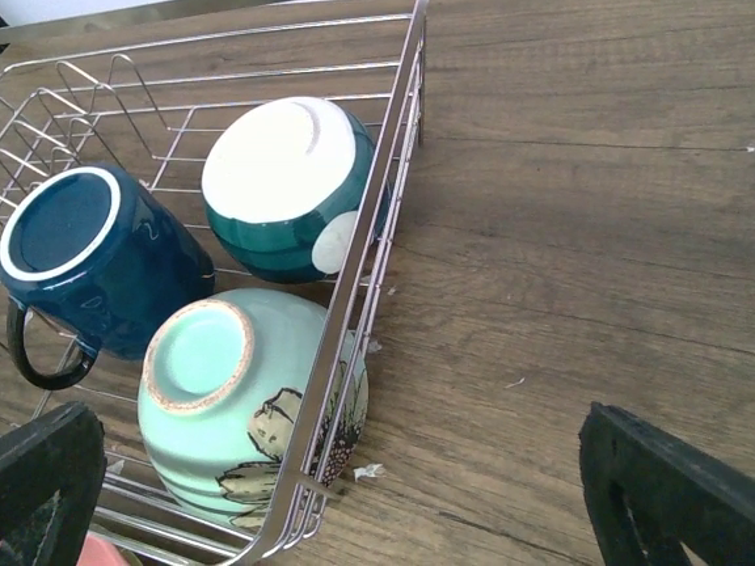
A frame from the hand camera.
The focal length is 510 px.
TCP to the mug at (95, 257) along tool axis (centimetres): 15
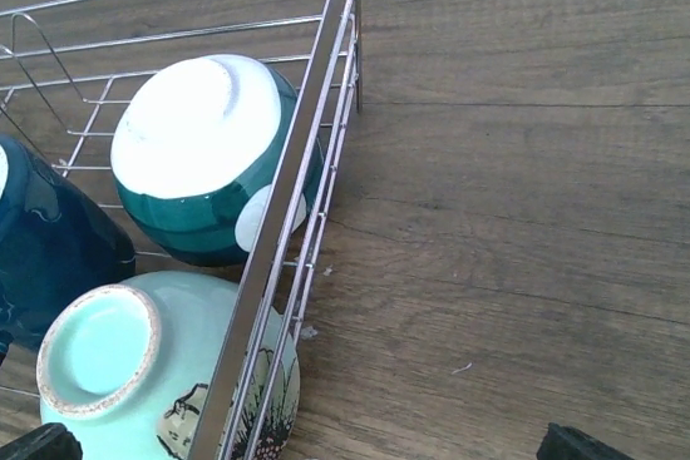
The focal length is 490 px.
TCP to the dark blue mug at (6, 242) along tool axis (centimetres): 12
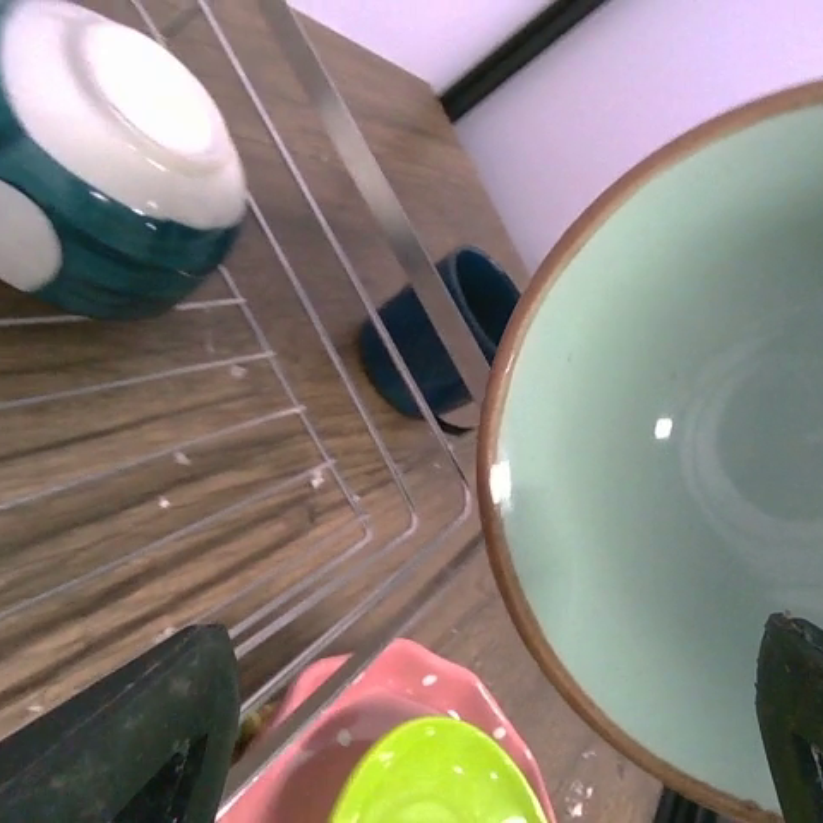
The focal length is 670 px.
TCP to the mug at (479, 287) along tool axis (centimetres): 38
